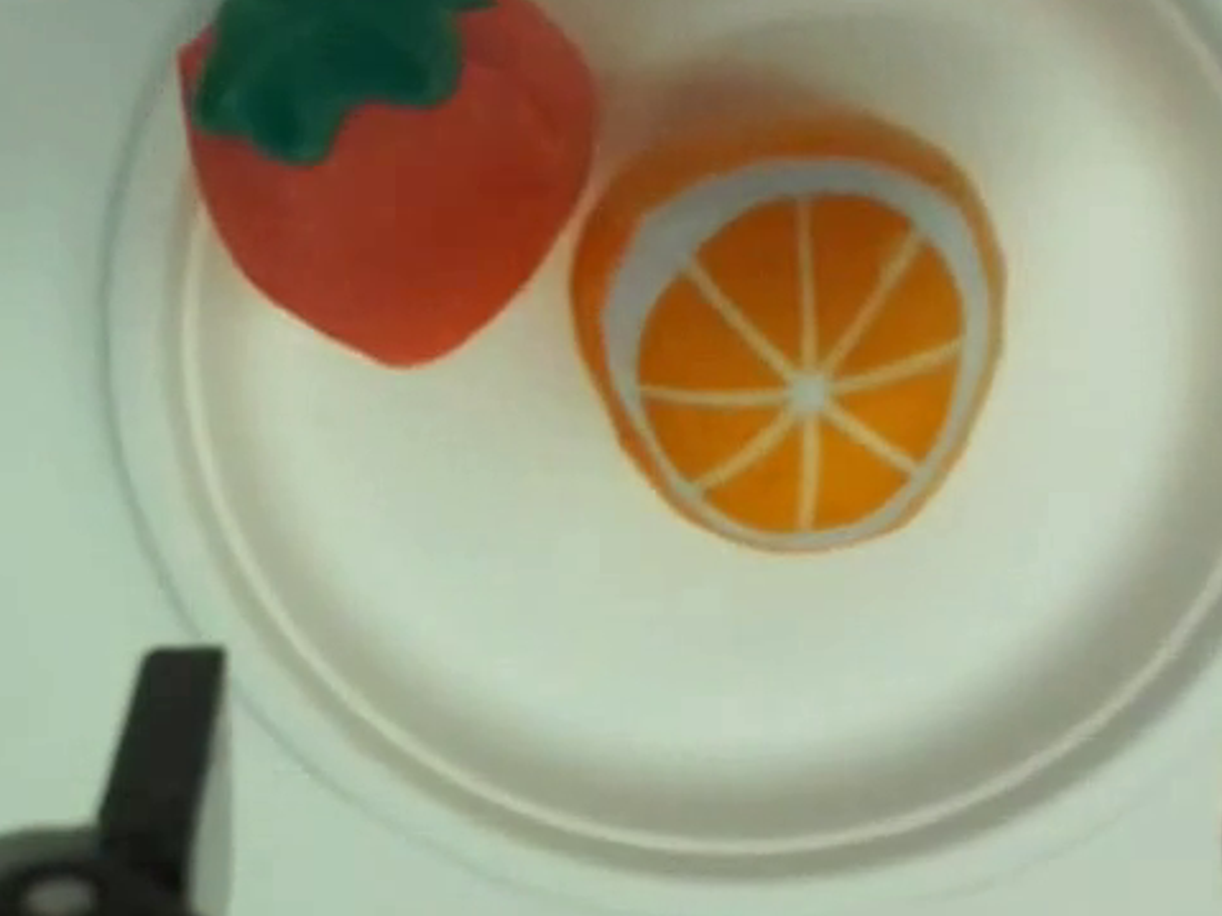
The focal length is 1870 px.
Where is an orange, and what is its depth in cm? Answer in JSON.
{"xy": [804, 373], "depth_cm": 22.7}
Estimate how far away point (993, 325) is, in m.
0.24
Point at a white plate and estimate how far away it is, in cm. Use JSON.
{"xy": [1146, 345], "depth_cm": 26.1}
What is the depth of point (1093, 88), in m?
0.25
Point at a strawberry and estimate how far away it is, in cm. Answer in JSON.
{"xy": [406, 182], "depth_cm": 22.8}
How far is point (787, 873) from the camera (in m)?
0.30
